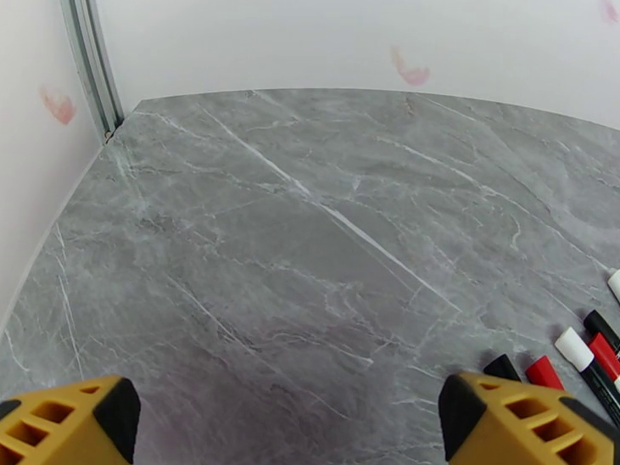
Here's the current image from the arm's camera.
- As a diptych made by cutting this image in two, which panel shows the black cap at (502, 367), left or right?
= right
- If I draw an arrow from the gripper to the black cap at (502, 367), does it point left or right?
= right
